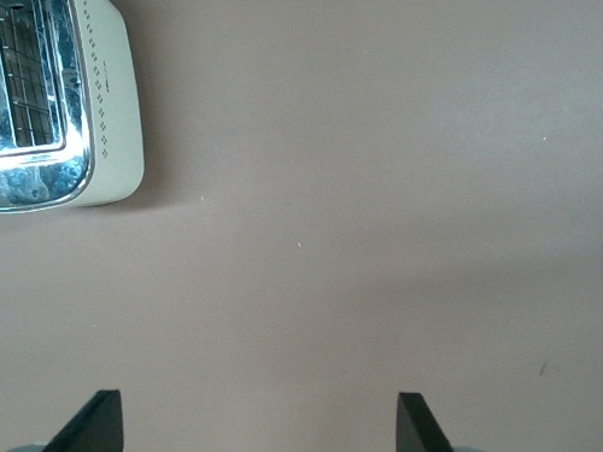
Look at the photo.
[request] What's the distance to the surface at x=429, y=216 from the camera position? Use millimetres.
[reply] The surface at x=429, y=216 sits about 614 mm away.
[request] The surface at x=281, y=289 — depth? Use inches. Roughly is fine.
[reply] Somewhere near 24 in.
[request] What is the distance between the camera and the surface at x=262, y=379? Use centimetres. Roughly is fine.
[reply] It's 63 cm away.
